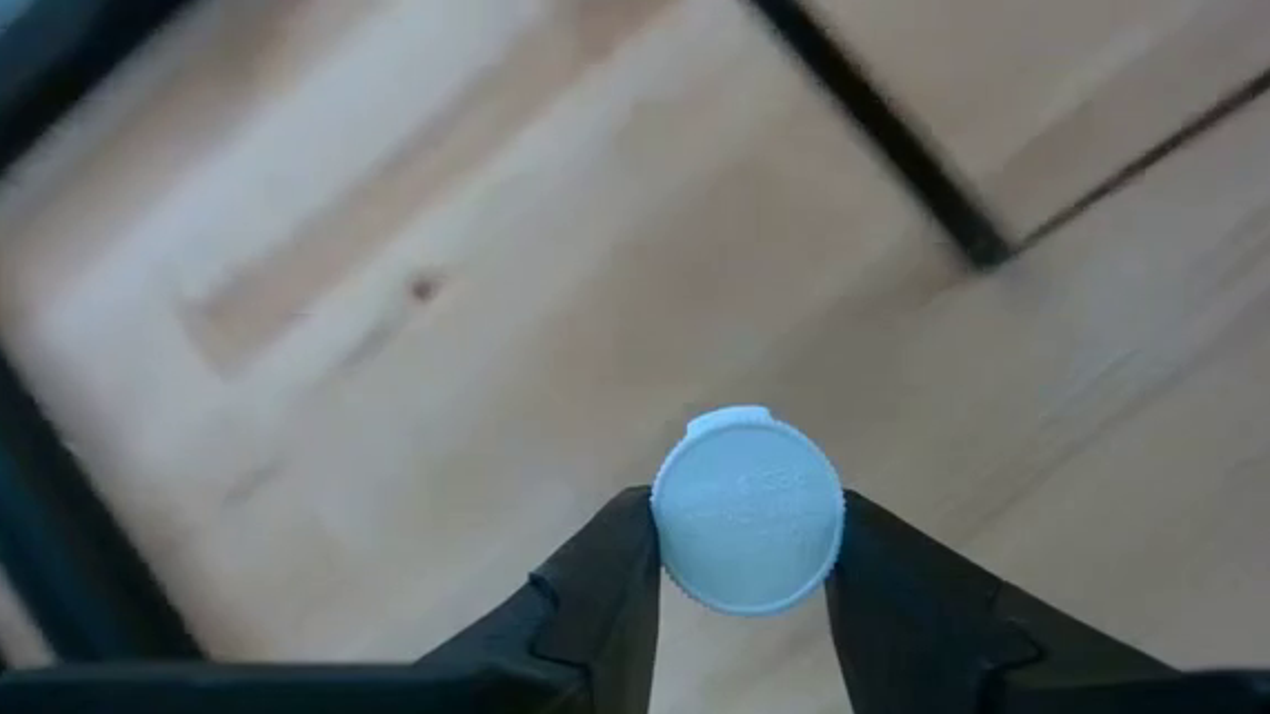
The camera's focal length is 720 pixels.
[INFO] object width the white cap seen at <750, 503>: 1.0 in.
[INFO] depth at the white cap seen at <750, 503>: 3.7 in.
